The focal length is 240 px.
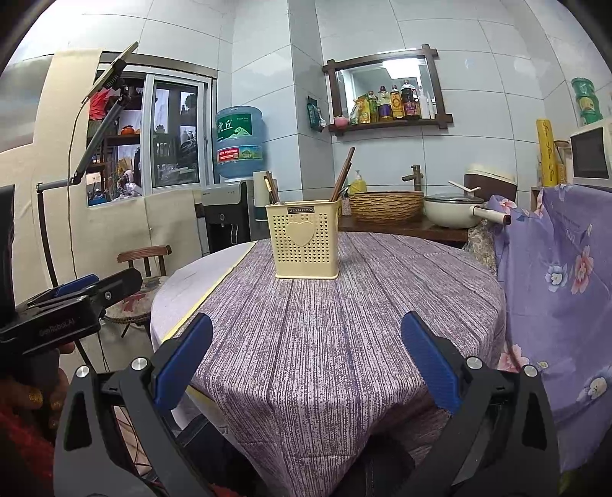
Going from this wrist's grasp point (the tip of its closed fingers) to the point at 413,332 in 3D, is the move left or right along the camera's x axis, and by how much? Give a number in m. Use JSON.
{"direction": "right", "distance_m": 0.050}

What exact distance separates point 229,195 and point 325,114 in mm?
830

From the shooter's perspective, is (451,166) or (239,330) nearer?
(239,330)

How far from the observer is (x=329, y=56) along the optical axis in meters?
1.258

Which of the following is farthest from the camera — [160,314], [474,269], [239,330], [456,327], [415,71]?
[415,71]

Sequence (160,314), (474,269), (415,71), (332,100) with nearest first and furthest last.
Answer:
(160,314) < (474,269) < (415,71) < (332,100)

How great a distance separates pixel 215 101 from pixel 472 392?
1.616 metres

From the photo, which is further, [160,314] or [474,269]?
[474,269]

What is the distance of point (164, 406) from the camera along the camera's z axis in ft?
0.189

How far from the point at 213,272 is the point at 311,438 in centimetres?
46.9

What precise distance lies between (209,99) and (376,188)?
1.189m

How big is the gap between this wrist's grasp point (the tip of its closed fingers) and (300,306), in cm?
25.0

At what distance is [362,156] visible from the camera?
137.1 cm

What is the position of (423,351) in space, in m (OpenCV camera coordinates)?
(0.052, 0.046, 0.087)

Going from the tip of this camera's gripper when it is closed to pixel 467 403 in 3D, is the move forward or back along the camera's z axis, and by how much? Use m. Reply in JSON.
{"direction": "back", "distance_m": 0.082}

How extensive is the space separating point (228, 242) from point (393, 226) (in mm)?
824

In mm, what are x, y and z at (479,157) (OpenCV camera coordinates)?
(978, -507, 994)

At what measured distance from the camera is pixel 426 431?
20.2cm

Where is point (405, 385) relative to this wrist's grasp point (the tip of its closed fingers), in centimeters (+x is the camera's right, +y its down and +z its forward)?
(9.4, 9.8, 5.5)

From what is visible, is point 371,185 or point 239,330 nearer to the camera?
point 239,330

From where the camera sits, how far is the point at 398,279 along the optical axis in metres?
0.439

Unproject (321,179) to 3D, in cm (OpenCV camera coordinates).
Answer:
(8.9, -40.0, 135.7)

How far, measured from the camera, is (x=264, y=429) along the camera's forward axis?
0.206m

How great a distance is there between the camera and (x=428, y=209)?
2.923 ft

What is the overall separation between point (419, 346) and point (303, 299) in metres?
0.309

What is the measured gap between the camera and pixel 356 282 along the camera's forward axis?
44.4 cm

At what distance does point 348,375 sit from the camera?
213 mm
